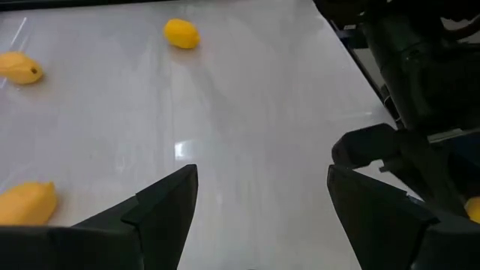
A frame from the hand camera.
### Longest visible extent of the yellow lemon-like fruit at pixel (181, 33)?
7.0 centimetres

### how wide the yellow lemon-like fruit at pixel (181, 33) is?
5.0 centimetres

### What's the distance from my viewpoint to the yellow lemon-like fruit at pixel (181, 33)?
45.2 centimetres

